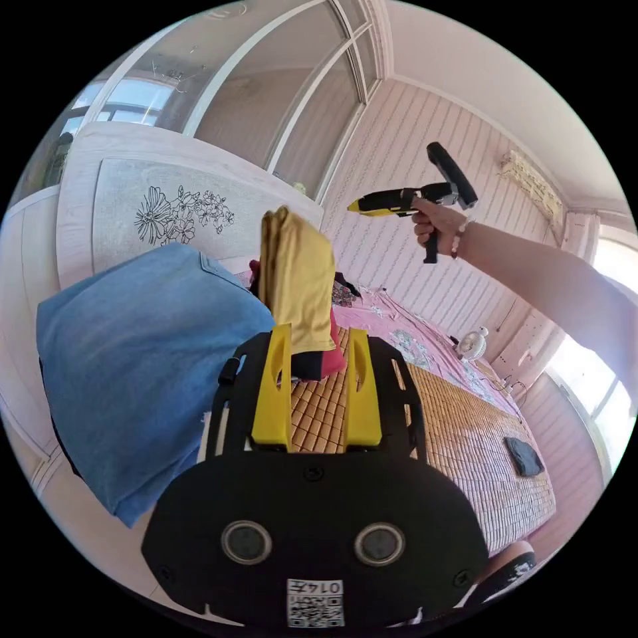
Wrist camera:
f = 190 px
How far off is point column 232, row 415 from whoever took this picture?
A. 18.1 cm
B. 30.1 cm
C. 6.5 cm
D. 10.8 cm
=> C
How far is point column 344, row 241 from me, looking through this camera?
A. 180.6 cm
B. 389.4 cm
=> A
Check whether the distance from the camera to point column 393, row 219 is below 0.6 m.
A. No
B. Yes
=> A
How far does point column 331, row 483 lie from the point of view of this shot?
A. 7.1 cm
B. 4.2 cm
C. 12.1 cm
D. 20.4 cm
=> B
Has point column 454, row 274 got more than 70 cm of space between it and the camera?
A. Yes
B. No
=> A
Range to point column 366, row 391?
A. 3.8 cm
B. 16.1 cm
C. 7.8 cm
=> C
